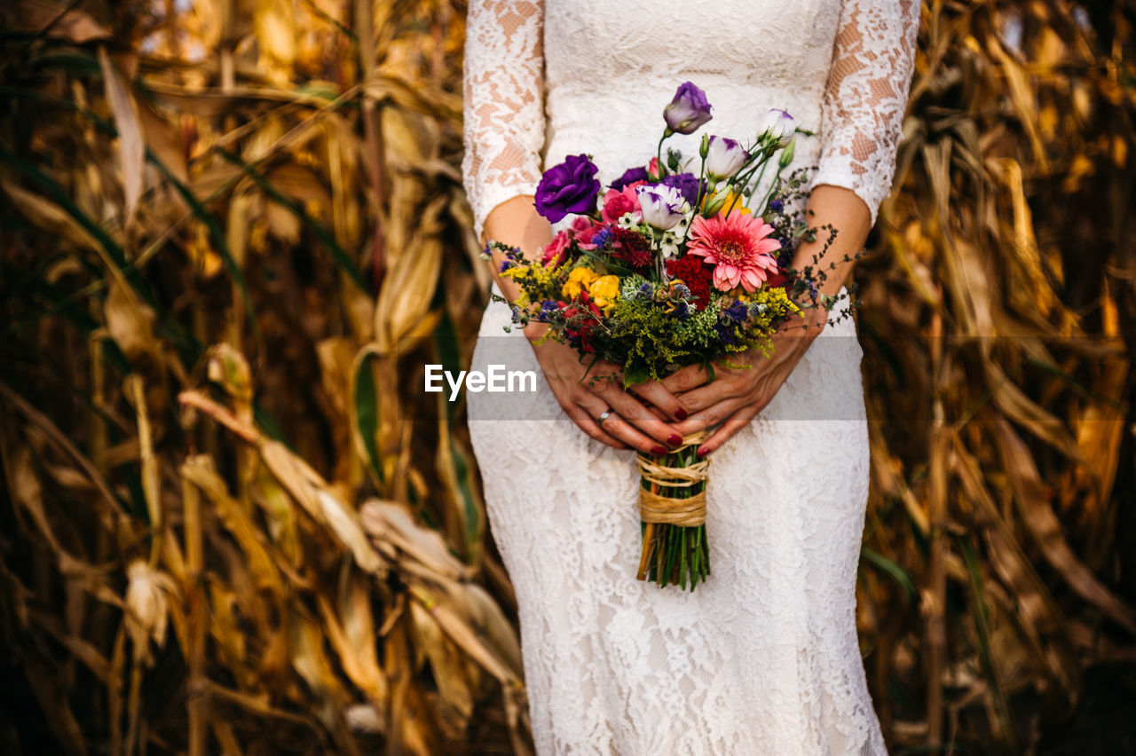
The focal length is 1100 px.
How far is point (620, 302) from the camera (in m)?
0.906
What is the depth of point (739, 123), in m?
1.047
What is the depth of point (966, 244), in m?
1.433
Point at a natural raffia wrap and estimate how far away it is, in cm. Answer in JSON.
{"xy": [674, 480], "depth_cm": 99.6}
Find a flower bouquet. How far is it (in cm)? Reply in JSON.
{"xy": [669, 287], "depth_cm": 90.6}
